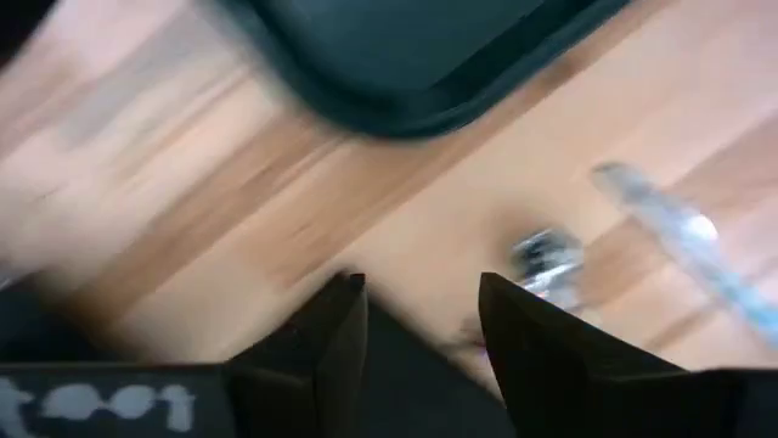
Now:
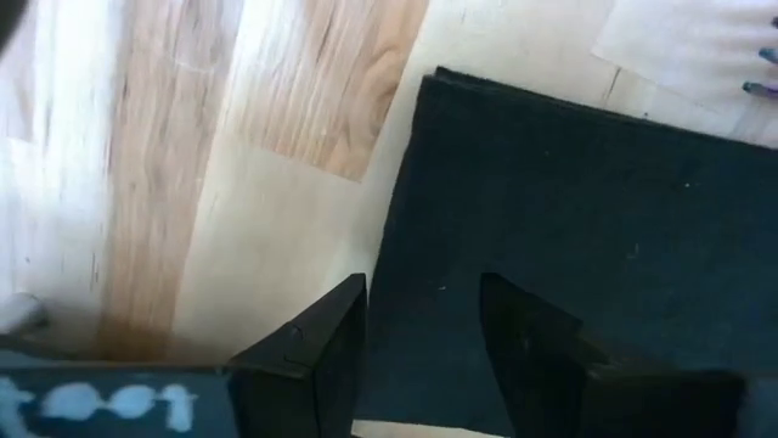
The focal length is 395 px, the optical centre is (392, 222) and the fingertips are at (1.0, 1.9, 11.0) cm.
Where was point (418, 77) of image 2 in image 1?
[334, 268]
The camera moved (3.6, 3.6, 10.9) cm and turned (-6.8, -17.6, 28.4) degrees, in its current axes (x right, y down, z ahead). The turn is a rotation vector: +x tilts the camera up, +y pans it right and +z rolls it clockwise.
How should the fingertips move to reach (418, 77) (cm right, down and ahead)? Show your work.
In image 1: (334, 268)
Lens distortion: small
With the camera's turn undone = (334, 268) rotated by (6.8, 17.6, -28.4) degrees = (469, 215)
Parallax in y = 215 - 77 = 138 px
Pixels from centre = 215 - 222 = -7 px
Depth = (focal length * move down - pixels from centre * move ahead) / parallax = (395 * 3.6 - (-7) * 10.9) / 138 = (1422 - (-76.3)) / 138 = 1498.3 / 138 = 10.9 cm
Right of the camera = (x - centre x) * depth / focal length = (418 - 392) * 10.9 / 395 = 0.7 cm
Down from the camera = (y - centre y) * depth / focal length = (77 - 222) * 10.9 / 395 = -4.0 cm
From the fingertips = (right, down, depth) - fingertips = (0.7, -4.0, 10.9) - (1.0, 1.9, 11.0) = (-0.3, -5.9, -0.1) cm
Would closing now pinch that exact spot? no
